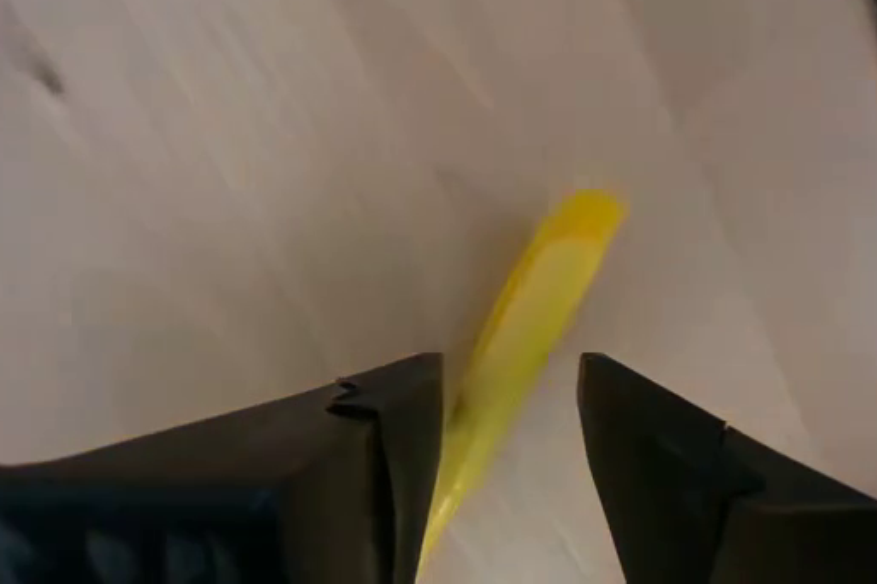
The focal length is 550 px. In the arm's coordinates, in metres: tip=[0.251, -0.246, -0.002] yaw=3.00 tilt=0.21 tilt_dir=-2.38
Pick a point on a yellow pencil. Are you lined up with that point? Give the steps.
Yellow pencil: at (528, 332)
Where the gripper would land: (494, 378)
Gap right in the picture ≈ 0.007 m
Gap up in the picture ≈ 0.009 m
Picture right, in the arm's axes = (cos(yaw), sin(yaw)) = (cos(3.00), sin(3.00)) = (-0.990, 0.141)
Picture up, in the arm's axes = (-sin(yaw), cos(yaw)) = (-0.141, -0.990)
Move = gap right × picture right + gap up × picture up = 0.007 × (-0.990, 0.141) + 0.009 × (-0.141, -0.990) = (-0.008, -0.008) m
New position = tip + move = (0.251, -0.246) + (-0.008, -0.008) = (0.243, -0.254) m
Length of the move = √((-0.008)² + (-0.008)²) = 0.011 m
Lined up (within 0.02 m)? 0.011 < 0.02, so yes
